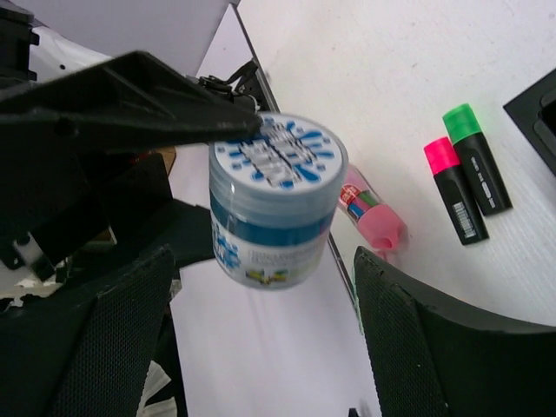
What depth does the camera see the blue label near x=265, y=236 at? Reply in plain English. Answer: Looking through the camera, the blue label near x=265, y=236 is about 0.150 metres away.
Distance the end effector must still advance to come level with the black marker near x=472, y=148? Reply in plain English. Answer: Counting only the direction the gripper points, the black marker near x=472, y=148 is ahead of the jaw tips by 0.159 metres.
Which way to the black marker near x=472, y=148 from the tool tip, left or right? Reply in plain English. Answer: The side of the gripper that the black marker near x=472, y=148 is on is the right.
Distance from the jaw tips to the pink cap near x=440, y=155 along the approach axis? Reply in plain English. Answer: In the gripper's forward direction, the gap from the tips to the pink cap near x=440, y=155 measures 0.170 metres.
